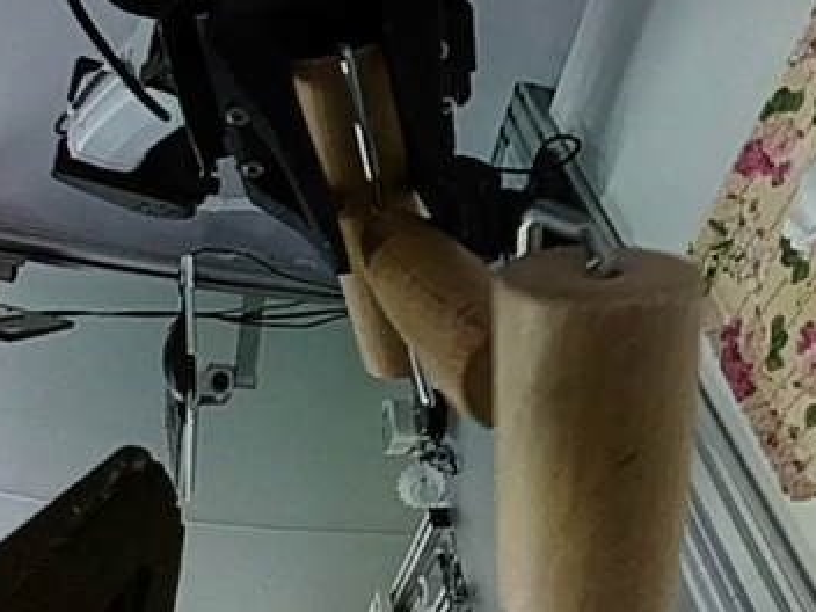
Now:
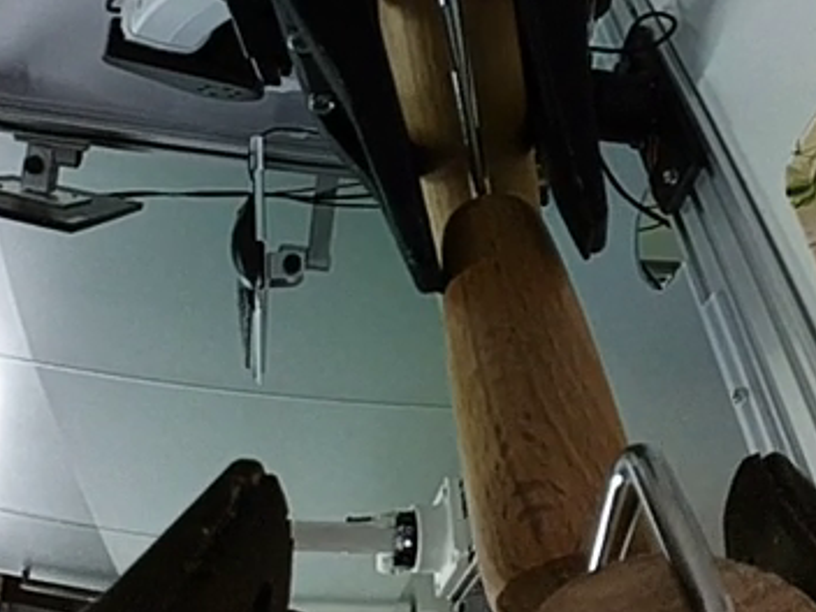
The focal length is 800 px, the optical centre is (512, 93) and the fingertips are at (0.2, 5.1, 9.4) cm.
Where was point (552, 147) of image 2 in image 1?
[429, 184]
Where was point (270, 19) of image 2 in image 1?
[211, 107]
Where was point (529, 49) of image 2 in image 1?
[404, 110]
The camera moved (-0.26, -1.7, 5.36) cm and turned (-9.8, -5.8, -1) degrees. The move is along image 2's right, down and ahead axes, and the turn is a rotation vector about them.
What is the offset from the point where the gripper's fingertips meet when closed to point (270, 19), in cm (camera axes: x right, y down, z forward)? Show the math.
Same point in image 1: (211, 107)
Lens distortion: too large to triangulate
Depth by eye ≈ 19.7 cm
Right of the camera ≈ -6.2 cm
Down from the camera ≈ -1.9 cm
Offset = (right, down, depth) − fingertips = (-6.2, -1.9, 19.7) − (0.2, 5.1, 9.4) = (-6.4, -7.0, 10.3) cm
Is that point where the fingertips would close? no
